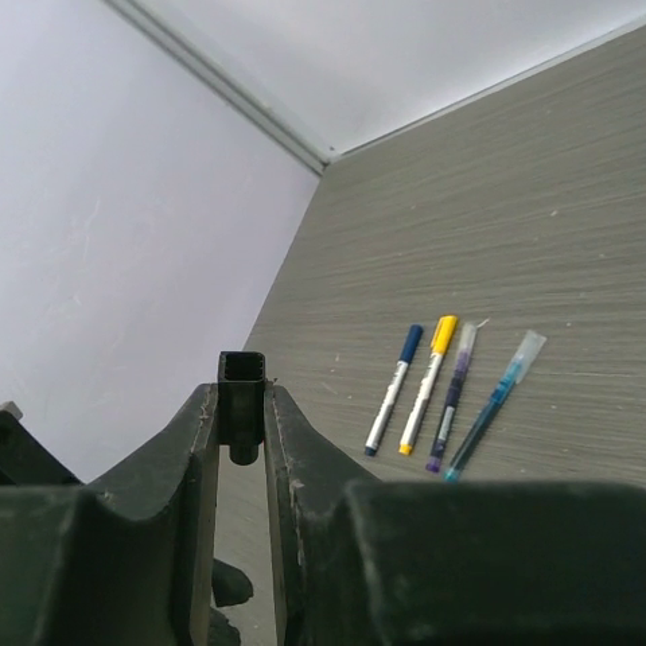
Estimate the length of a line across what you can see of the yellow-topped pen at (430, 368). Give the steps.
Real size ≈ 13.9 cm
Edge pixels: (401, 452), (450, 315)
Size in the image = √((450 − 401)² + (452 − 315)²) = 145 px
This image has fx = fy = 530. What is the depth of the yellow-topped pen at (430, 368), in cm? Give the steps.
Depth = focal length × real size / size in the image = 530 × 13.9 / 145 = 50.8 cm
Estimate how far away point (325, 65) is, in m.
0.774
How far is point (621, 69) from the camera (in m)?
0.499
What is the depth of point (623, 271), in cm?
39.7
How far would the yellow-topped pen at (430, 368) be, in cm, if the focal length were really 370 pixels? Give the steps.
Depth = focal length × real size / size in the image = 370 × 13.9 / 145 = 35.5 cm
